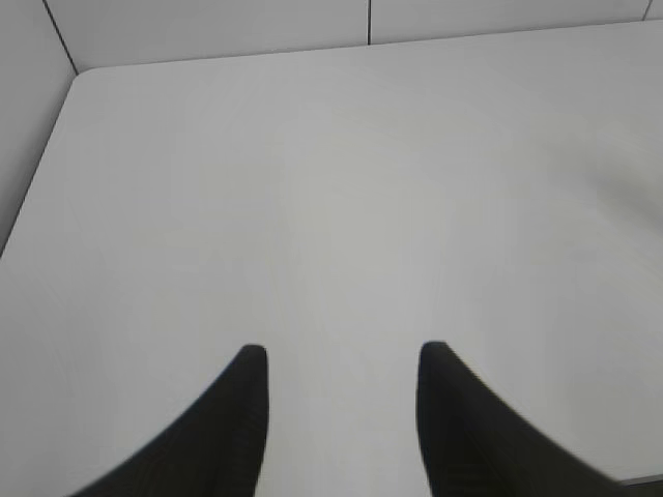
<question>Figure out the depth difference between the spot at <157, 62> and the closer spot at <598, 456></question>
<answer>36.8 centimeters.</answer>
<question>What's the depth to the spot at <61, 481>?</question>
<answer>34.9 centimeters.</answer>
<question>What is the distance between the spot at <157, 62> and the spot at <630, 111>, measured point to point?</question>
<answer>60.1 centimeters.</answer>
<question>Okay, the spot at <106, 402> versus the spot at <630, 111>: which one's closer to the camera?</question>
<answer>The spot at <106, 402>.</answer>
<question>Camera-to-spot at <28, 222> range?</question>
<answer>51.8 centimeters.</answer>
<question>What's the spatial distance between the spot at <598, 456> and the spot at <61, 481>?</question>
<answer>36.2 centimeters.</answer>
